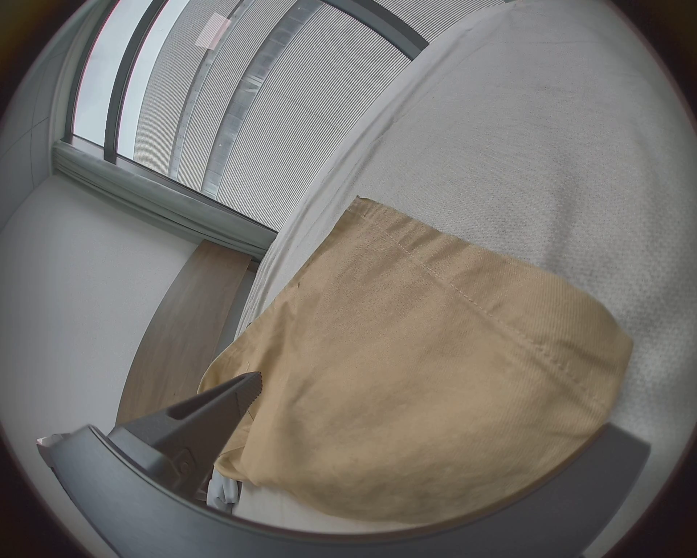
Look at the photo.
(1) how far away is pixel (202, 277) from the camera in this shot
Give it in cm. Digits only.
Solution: 98.3
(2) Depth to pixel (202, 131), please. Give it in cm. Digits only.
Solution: 72.0
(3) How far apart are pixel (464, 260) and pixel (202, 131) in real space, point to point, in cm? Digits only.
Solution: 136.7
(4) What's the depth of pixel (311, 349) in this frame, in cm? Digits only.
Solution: 13.2
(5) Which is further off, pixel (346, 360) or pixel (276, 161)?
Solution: pixel (276, 161)
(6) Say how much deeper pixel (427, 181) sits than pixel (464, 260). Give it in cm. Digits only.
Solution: 4.9
